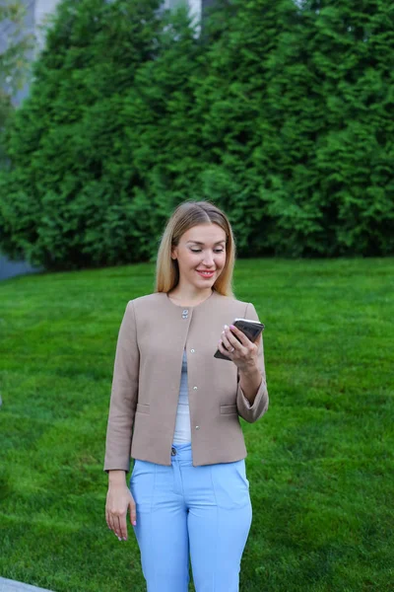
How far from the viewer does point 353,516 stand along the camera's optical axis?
372 centimetres

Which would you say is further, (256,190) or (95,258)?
(95,258)

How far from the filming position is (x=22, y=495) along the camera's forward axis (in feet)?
14.0

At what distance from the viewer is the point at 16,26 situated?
15.1 m

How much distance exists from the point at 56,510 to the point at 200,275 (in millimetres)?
2354

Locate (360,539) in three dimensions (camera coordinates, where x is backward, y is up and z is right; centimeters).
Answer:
(-356, -122, 82)

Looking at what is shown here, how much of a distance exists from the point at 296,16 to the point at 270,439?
7.08 meters

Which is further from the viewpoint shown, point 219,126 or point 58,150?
point 58,150

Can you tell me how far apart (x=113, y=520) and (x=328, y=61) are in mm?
8097

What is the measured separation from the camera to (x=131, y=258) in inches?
467

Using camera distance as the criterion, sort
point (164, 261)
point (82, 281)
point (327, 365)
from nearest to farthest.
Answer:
point (164, 261) → point (327, 365) → point (82, 281)

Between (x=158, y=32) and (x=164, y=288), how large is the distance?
10317 mm

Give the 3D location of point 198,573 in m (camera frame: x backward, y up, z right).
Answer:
(-2.23, -0.87, 0.00)

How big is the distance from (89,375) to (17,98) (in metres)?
11.8

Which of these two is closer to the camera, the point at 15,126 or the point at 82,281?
the point at 82,281

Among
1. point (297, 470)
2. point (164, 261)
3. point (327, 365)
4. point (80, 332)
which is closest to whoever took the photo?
point (164, 261)

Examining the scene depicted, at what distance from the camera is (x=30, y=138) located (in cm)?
1257

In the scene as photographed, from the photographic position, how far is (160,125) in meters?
11.0

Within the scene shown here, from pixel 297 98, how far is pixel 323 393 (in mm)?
5644

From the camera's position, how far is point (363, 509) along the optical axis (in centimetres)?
376

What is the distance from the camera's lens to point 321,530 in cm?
365

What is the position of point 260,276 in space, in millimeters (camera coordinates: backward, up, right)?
(-8648, 235, 778)

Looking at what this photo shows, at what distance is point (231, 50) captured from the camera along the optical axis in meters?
10.2
